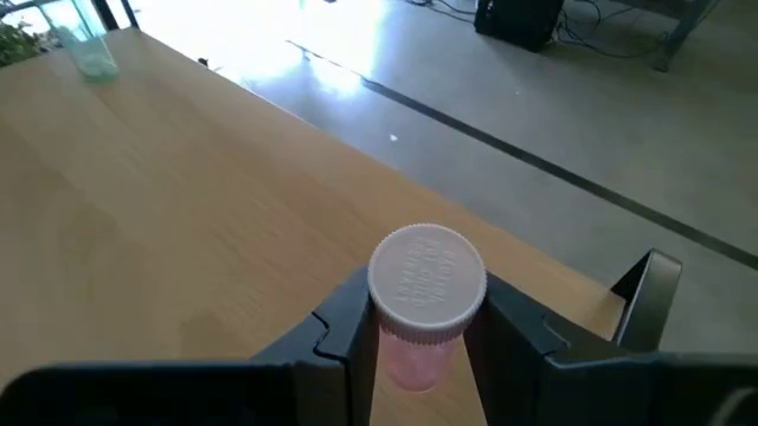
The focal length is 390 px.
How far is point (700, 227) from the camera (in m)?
1.49
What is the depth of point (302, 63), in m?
2.16
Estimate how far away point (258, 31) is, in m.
2.39
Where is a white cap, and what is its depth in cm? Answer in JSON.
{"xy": [428, 273], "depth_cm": 8.4}
